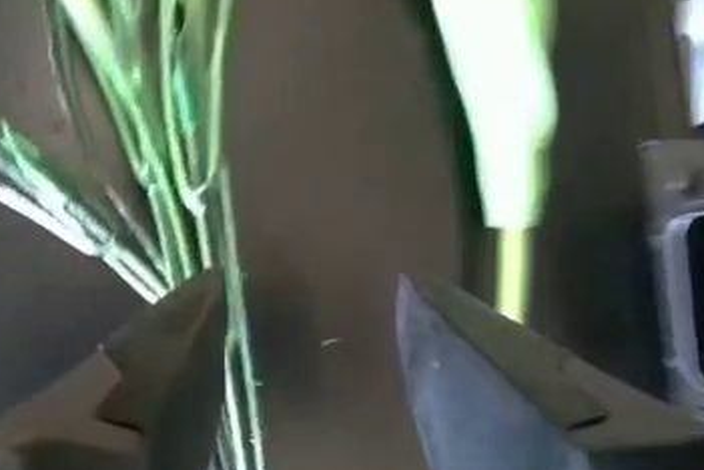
**Question:** Looking at the wrist feed, should the fingers be moved up or down to point at the broad leaf at x=478, y=47?
A. up
B. down
**Answer:** A.

**Question:** Figure out whether the broad leaf at x=478, y=47 lies left or right of the hand.
A. left
B. right
**Answer:** B.

**Question:** How much reach is still needed along the approach axis to get level with the broad leaf at x=478, y=47?
A. 0.05 m
B. 0.04 m
**Answer:** A.

